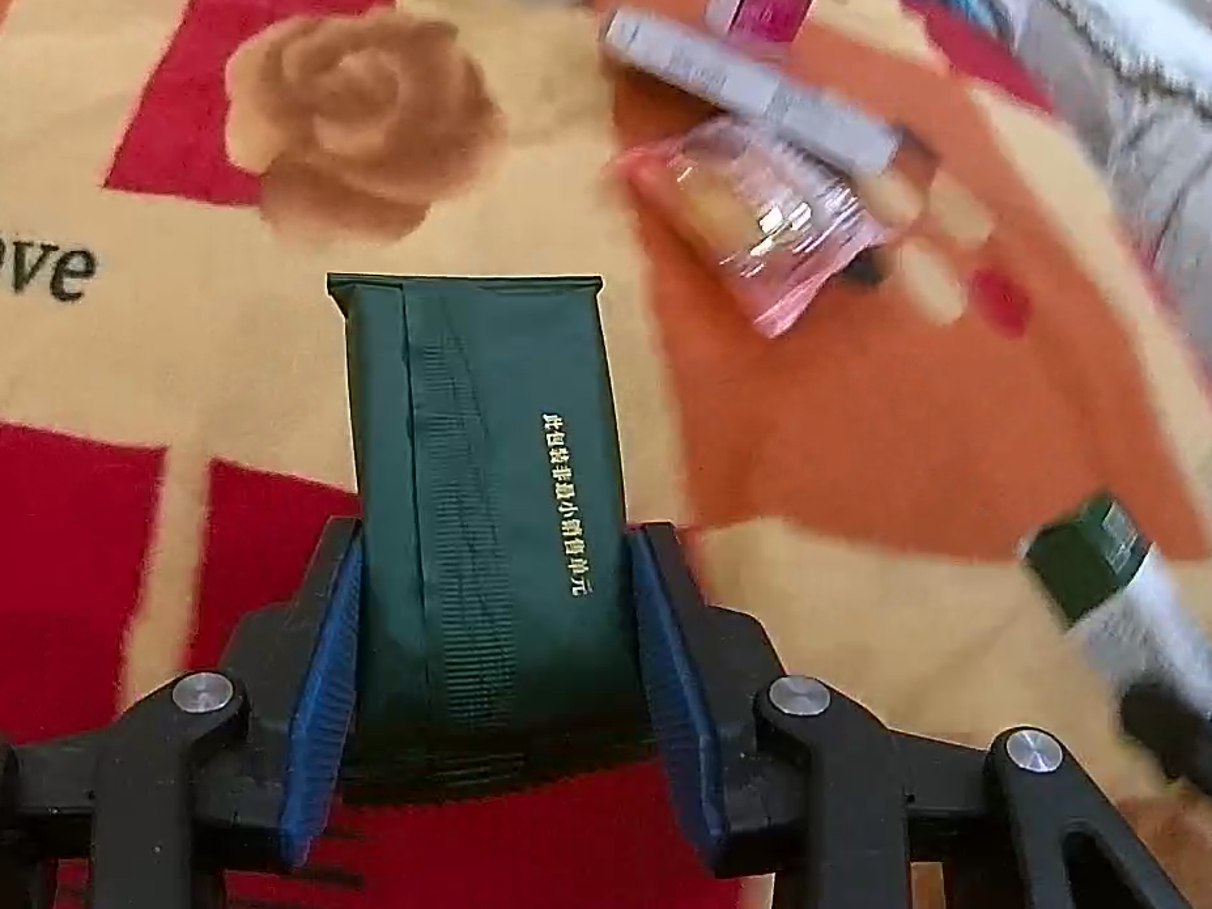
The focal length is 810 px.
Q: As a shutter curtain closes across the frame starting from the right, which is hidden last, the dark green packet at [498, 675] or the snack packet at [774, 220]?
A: the dark green packet
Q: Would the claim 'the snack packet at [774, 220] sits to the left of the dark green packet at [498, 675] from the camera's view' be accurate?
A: no
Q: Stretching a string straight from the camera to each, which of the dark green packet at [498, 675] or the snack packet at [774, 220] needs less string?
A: the dark green packet
